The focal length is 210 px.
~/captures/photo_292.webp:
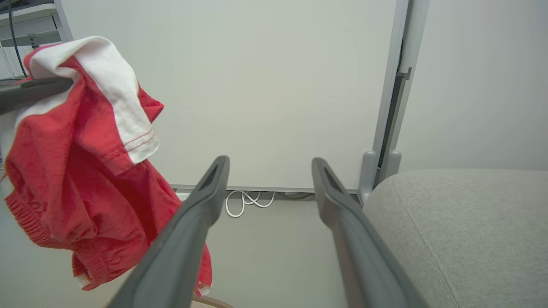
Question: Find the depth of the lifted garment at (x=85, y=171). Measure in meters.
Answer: The lifted garment at (x=85, y=171) is at a depth of 0.169 m.

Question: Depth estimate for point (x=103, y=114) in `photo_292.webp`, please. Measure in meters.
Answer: Point (x=103, y=114) in `photo_292.webp` lies at roughly 0.152 m from the camera.

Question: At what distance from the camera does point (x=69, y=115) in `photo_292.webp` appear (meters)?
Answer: Along the camera's viewing axis, point (x=69, y=115) in `photo_292.webp` is 0.146 m out.

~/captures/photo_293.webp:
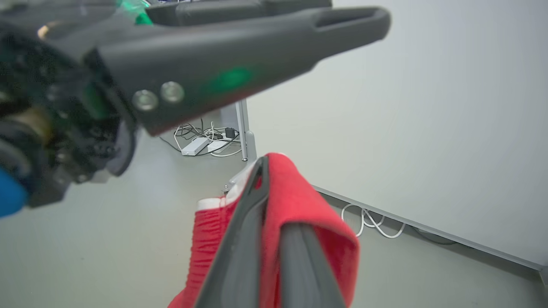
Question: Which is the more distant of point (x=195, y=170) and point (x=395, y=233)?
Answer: For point (x=195, y=170) versus point (x=395, y=233), the deeper object is point (x=195, y=170).

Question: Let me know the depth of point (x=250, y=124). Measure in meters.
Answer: Looking through the camera, point (x=250, y=124) is about 0.876 m away.

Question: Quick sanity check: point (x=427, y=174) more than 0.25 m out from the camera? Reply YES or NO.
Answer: YES

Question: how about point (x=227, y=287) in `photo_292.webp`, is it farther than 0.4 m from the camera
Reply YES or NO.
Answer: YES

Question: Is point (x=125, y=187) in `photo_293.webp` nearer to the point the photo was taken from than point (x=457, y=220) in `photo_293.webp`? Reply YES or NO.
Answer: NO

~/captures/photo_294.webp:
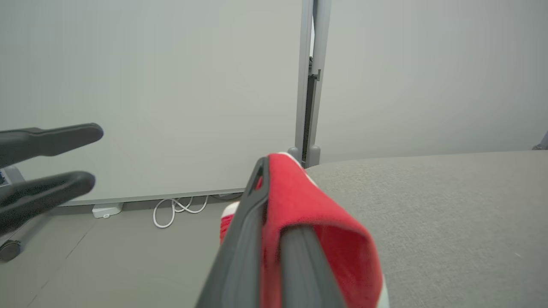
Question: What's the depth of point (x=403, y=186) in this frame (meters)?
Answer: The distance from the camera to point (x=403, y=186) is 0.343 m.

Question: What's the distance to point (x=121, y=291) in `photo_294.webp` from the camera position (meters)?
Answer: As far as I can tell, point (x=121, y=291) in `photo_294.webp` is 0.536 m from the camera.

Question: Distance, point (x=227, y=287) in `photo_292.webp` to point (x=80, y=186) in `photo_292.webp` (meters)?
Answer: The estimated distance from point (x=80, y=186) in `photo_292.webp` to point (x=227, y=287) in `photo_292.webp` is 0.517 m.

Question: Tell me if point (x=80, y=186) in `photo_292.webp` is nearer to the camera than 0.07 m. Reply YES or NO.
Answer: NO

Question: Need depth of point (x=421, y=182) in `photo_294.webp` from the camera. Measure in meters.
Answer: Point (x=421, y=182) in `photo_294.webp` has a depth from the camera of 0.351 m.

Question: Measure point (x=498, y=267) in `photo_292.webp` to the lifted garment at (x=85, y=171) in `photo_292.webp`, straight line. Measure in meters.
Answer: Straight-line distance, point (x=498, y=267) in `photo_292.webp` to the lifted garment at (x=85, y=171) in `photo_292.webp`: 0.411 m.

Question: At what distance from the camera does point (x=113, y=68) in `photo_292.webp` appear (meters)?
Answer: The picture puts point (x=113, y=68) in `photo_292.webp` at a depth of 0.154 m.

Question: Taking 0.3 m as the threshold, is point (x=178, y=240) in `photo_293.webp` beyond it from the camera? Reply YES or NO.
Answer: YES

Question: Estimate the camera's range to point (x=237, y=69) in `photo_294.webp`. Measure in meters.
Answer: Measured from the camera, point (x=237, y=69) in `photo_294.webp` is 0.593 m away.

